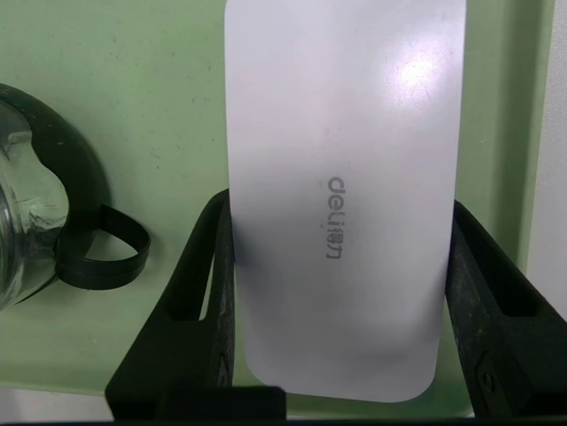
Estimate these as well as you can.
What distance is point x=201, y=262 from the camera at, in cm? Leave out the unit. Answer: 9.0
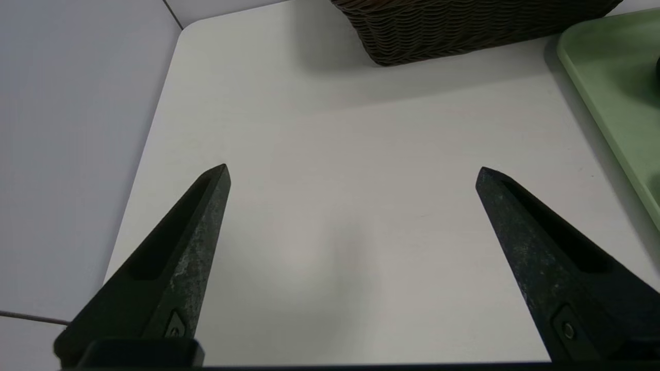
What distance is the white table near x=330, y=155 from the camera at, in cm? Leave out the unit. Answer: 30.8
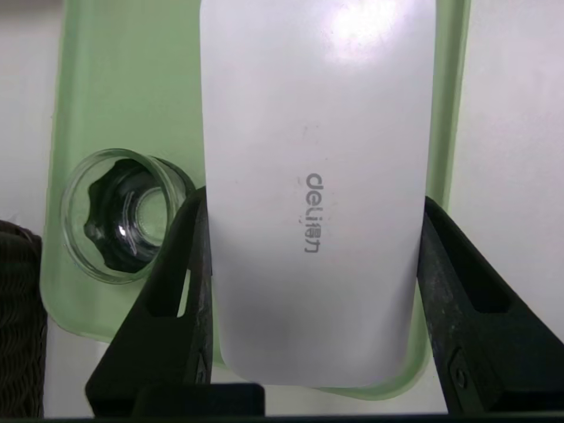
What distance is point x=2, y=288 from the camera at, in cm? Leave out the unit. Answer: 23.1
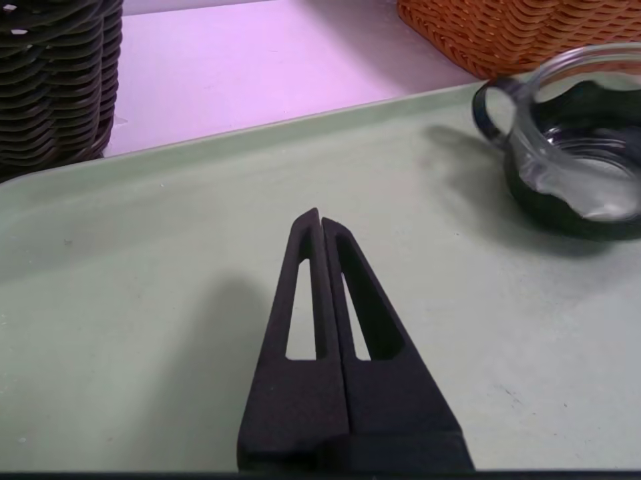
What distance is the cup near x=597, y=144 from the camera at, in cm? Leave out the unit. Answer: 20.5
